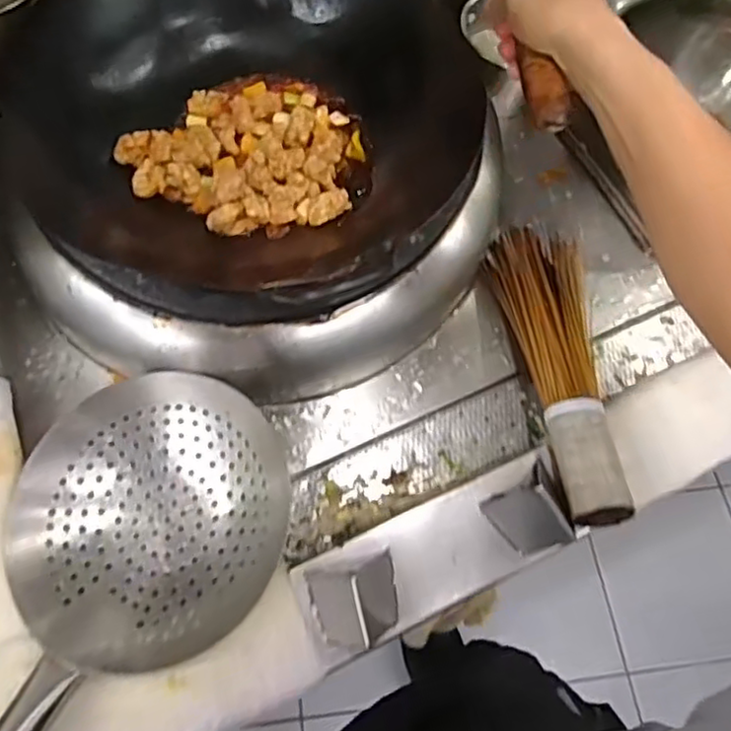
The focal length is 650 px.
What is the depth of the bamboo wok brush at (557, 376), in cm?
62.7
